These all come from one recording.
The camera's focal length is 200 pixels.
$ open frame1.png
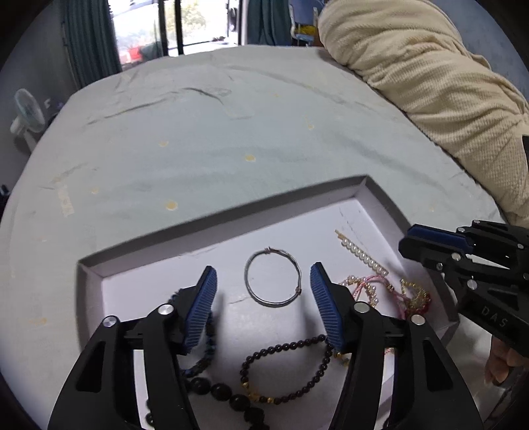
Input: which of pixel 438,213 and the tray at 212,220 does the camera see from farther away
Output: pixel 438,213
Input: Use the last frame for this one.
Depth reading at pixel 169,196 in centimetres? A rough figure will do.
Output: 20
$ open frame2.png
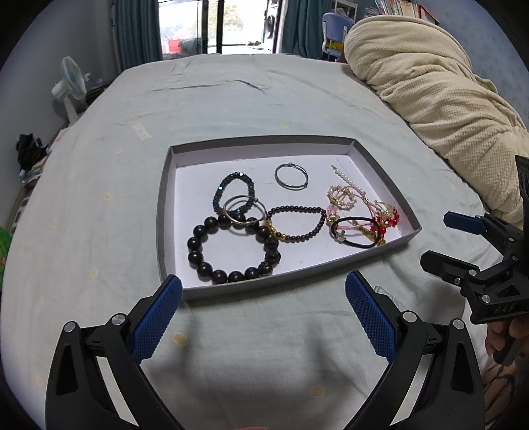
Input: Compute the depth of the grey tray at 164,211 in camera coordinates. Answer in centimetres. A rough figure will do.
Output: 18
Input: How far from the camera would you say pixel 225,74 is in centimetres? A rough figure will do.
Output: 52
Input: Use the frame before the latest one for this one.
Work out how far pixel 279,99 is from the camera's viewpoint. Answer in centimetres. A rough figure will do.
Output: 34
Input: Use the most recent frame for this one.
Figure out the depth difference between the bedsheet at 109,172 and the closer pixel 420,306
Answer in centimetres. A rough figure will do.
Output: 7
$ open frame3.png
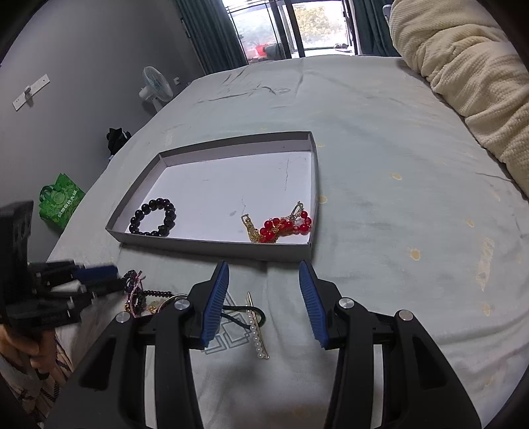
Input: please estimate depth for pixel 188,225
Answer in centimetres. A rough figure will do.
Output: 26
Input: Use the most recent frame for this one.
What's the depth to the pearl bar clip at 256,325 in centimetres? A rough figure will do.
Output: 16
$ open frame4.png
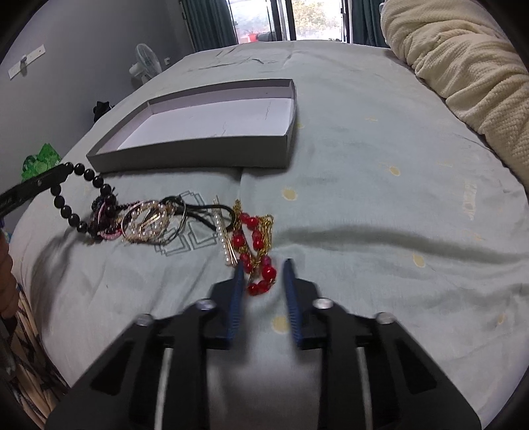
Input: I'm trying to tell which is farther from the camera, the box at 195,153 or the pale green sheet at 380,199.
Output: box
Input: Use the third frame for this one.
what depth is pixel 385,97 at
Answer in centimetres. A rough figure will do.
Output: 37
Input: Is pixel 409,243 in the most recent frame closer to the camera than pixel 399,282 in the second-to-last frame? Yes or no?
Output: Yes
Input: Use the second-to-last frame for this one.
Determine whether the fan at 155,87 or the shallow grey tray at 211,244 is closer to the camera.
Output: shallow grey tray
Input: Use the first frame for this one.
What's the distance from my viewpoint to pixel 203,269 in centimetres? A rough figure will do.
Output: 16
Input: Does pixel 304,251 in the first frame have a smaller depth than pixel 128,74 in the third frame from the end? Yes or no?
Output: Yes
